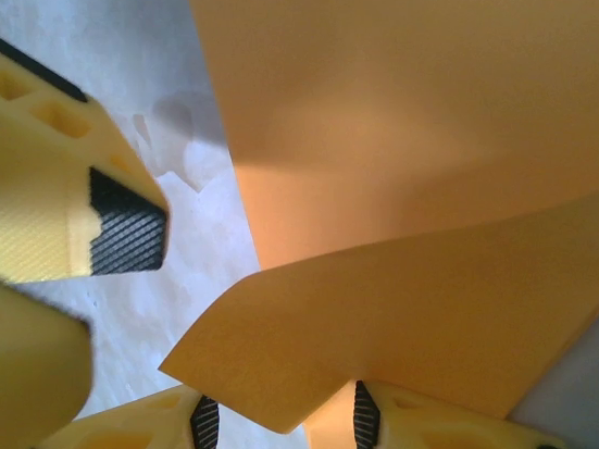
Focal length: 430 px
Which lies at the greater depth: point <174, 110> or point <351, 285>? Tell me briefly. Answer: Point <174, 110>, I'd say.
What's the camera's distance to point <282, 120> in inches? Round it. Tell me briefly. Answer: Somewhere near 4 inches.
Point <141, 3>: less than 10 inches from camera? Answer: yes
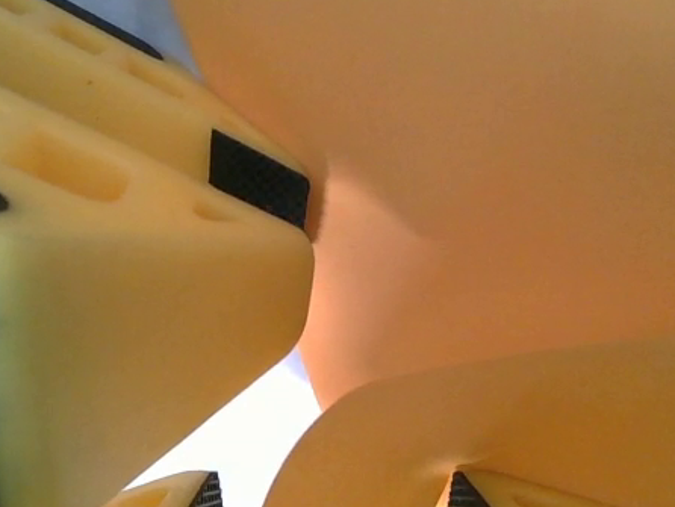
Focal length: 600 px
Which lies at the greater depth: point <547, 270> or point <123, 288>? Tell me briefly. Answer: Point <547, 270>, I'd say.
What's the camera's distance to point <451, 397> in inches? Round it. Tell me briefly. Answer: Somewhere near 3 inches.
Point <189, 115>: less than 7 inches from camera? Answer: yes
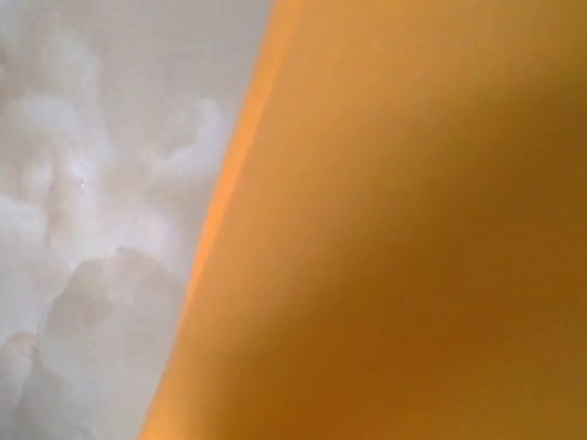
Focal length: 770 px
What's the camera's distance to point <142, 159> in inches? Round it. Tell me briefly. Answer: Somewhere near 4 inches.
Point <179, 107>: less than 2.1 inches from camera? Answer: no
